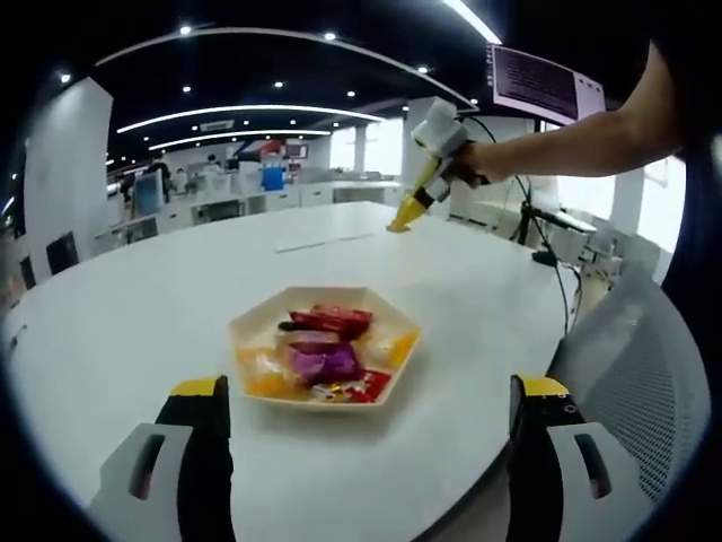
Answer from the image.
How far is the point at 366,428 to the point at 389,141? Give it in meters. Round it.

5.77 meters

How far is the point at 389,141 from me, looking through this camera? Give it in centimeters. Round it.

492 centimeters

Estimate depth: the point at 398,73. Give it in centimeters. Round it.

298 centimeters

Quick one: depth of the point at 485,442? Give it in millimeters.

153 millimeters

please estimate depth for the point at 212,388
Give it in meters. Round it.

0.08 meters

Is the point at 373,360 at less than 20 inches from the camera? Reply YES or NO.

YES

